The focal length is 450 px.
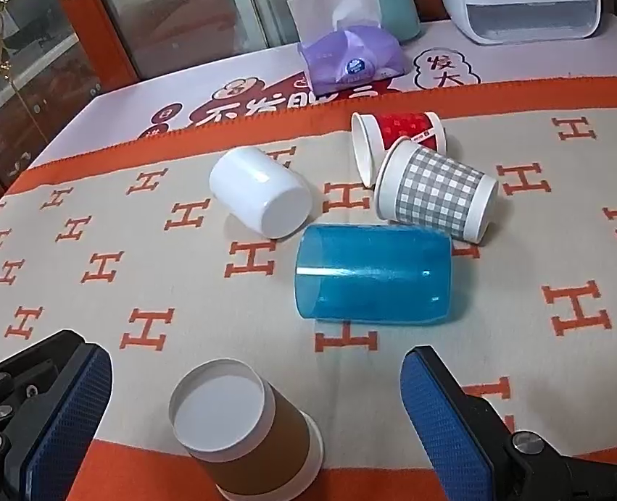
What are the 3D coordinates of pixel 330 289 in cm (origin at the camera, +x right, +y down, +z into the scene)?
(1.5, 2.7, 30.0)

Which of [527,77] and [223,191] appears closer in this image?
[223,191]

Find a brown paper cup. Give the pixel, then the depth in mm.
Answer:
(248, 441), 199 mm

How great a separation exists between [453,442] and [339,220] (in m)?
0.333

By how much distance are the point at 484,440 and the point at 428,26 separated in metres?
0.805

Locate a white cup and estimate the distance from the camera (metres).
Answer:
[260, 192], 0.388 metres

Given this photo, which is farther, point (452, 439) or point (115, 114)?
point (115, 114)

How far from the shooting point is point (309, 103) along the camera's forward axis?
0.602 meters

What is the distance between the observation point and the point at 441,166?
1.099 feet

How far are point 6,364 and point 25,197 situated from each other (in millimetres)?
651

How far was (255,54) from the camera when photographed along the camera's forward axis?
2.655ft

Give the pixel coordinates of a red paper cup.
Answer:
(394, 132)

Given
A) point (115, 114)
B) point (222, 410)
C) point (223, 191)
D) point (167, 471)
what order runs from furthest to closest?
point (115, 114) → point (223, 191) → point (167, 471) → point (222, 410)

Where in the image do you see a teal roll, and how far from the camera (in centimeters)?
[396,0], 62.4 centimeters

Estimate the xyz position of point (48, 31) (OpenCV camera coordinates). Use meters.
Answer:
(-0.700, -0.611, 0.964)

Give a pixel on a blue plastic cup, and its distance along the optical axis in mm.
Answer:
[373, 275], 293 mm

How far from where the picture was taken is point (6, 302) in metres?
0.451

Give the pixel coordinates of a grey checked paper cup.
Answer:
(436,192)

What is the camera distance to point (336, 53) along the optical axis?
57.3cm

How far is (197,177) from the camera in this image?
0.532 metres

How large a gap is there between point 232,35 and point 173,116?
28.5 centimetres

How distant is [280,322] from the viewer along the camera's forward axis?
0.348m

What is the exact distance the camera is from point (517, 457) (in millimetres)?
75
